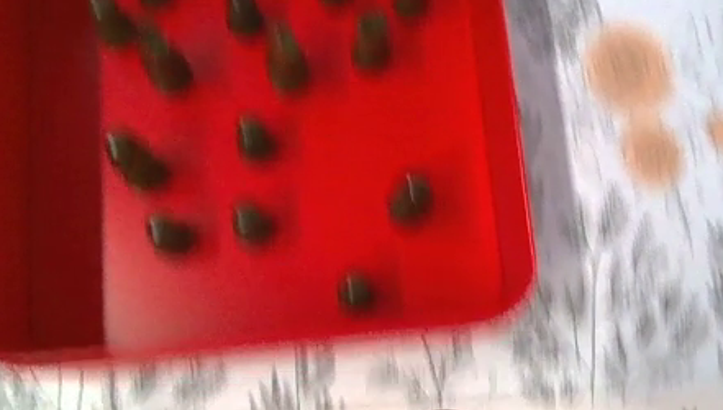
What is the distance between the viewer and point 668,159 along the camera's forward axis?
0.31 metres

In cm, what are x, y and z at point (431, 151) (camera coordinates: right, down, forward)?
(3.1, -2.2, 30.0)

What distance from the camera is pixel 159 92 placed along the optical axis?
0.30 metres

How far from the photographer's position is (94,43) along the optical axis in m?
0.31

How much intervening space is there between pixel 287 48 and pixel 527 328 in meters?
0.15

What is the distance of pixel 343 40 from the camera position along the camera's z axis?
312 mm

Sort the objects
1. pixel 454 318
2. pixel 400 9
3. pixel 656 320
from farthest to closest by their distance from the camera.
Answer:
pixel 400 9 > pixel 656 320 > pixel 454 318

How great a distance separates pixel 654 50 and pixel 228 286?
8.62 inches

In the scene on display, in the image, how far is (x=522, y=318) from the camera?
286mm

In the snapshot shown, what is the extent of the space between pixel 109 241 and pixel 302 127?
88 millimetres

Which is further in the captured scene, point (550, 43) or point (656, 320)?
point (550, 43)

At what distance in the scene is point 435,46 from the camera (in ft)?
1.02

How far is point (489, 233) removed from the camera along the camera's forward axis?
0.955 feet

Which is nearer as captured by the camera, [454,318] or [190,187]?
[454,318]

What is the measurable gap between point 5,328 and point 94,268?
0.128 ft

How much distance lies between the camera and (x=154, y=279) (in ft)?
0.93

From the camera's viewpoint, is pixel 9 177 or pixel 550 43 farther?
pixel 550 43

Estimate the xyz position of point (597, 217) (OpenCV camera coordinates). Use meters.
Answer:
(0.103, 0.005, 0.298)

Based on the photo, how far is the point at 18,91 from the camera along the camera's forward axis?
28.9 cm

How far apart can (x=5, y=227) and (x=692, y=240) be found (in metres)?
0.27

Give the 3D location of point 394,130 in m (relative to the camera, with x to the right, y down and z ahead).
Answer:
(0.015, -0.031, 0.302)

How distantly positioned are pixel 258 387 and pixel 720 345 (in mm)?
195

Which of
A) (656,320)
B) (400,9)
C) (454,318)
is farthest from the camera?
(400,9)
